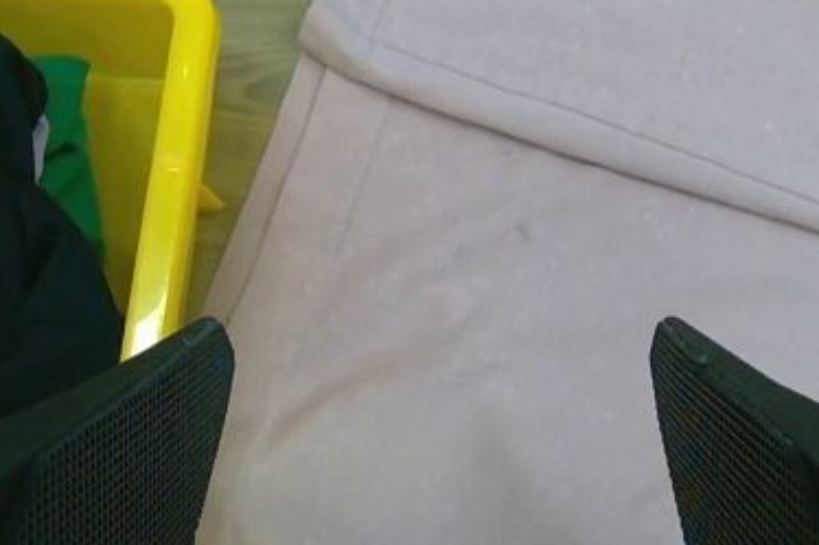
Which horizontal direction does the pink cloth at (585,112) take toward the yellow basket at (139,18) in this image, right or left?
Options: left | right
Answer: left
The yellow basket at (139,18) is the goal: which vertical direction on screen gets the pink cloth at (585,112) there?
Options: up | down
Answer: up
